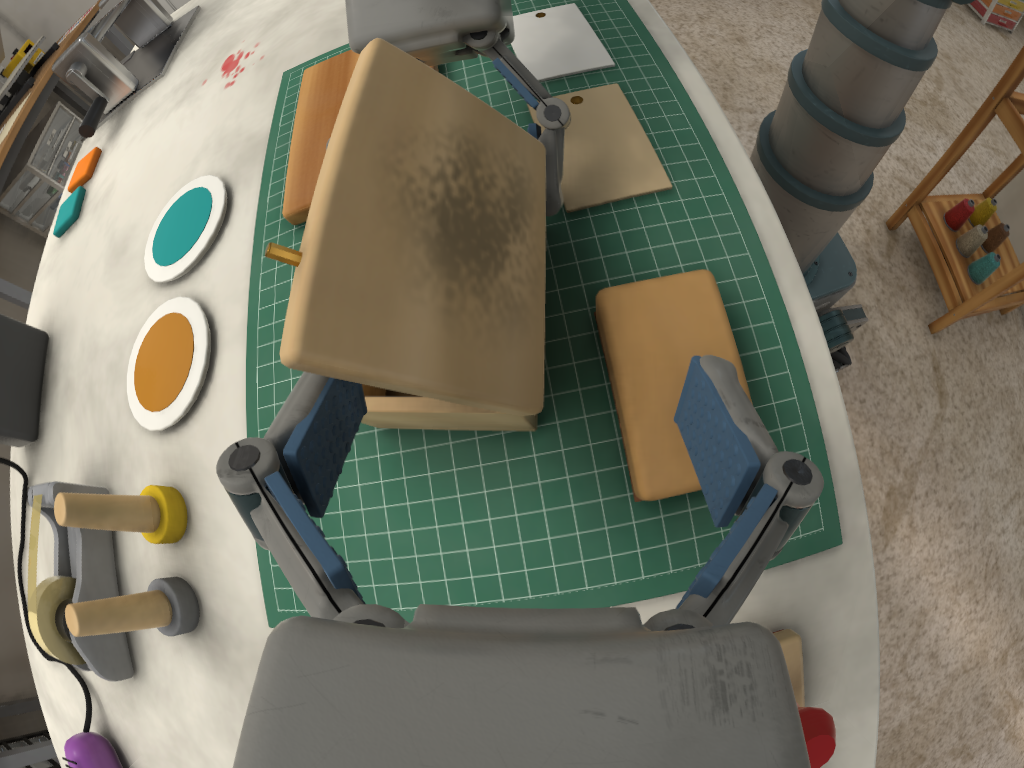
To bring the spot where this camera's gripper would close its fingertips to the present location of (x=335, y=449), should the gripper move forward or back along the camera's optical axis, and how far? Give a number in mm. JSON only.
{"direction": "back", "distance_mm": 19}

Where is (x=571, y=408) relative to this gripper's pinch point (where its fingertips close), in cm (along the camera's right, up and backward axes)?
(2.4, -1.2, -7.5)

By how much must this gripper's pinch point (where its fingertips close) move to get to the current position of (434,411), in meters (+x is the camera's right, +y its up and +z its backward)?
(-0.032, -0.011, -0.034)

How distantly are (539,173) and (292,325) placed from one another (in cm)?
11.7

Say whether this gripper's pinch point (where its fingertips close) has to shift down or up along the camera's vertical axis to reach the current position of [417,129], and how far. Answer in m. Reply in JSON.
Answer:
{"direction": "up", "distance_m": 0.078}

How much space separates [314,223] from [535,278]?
79 millimetres

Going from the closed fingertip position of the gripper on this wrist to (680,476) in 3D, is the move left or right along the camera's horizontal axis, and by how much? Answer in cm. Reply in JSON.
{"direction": "right", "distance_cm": 6.1}

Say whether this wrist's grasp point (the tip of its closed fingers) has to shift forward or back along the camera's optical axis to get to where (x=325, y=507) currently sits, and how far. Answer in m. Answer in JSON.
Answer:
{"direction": "back", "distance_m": 0.026}

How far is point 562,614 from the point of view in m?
0.06

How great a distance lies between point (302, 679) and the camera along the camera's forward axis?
44 millimetres

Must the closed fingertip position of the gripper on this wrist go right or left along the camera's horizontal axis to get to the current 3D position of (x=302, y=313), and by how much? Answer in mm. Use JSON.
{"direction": "left", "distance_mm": 51}

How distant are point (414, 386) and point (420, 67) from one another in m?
0.11

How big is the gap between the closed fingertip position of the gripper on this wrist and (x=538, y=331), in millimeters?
27

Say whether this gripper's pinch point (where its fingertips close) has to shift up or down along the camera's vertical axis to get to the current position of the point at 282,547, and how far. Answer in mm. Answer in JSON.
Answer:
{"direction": "down", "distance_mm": 33}

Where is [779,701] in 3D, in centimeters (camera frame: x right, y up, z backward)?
(3.3, -3.9, -4.2)

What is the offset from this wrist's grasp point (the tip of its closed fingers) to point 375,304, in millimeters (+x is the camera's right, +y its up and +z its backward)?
(-37, 19, 24)

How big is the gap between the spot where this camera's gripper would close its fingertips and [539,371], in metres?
0.02

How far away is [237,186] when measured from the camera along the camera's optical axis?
0.30m

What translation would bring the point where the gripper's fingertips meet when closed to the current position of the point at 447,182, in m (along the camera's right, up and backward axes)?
(-0.023, 0.061, 0.002)

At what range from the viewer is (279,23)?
0.36m
